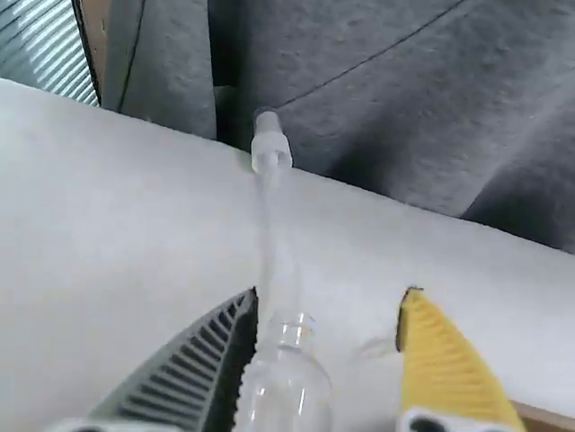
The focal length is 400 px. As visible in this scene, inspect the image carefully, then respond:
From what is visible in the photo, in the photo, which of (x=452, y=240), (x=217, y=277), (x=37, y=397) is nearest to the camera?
(x=37, y=397)

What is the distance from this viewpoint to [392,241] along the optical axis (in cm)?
23.7

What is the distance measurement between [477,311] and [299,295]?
10.2 centimetres

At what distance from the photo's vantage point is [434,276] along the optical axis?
9.10 inches

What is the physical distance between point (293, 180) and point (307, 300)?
7.6cm

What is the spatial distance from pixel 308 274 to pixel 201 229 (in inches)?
2.40

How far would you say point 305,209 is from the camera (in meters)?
0.235

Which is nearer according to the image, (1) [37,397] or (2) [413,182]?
(1) [37,397]

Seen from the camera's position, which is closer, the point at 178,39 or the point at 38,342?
the point at 38,342

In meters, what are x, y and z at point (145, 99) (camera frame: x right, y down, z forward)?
(-0.093, -0.076, 0.263)

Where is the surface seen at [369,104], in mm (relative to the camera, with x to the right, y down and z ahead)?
(46, -63, 229)

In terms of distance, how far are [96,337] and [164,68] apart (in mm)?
156

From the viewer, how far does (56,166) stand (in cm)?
21.5

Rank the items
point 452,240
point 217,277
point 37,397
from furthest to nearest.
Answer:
1. point 452,240
2. point 217,277
3. point 37,397

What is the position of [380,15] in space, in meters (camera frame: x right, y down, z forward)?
(0.043, -0.095, 0.192)

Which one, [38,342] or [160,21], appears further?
[160,21]

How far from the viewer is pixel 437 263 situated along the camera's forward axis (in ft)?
0.777

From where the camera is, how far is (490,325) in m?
0.222

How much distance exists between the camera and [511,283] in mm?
242

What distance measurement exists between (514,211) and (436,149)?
0.084 meters

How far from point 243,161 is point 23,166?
0.377 ft

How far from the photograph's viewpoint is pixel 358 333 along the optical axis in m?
0.201

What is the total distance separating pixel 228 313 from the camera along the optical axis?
0.370 ft
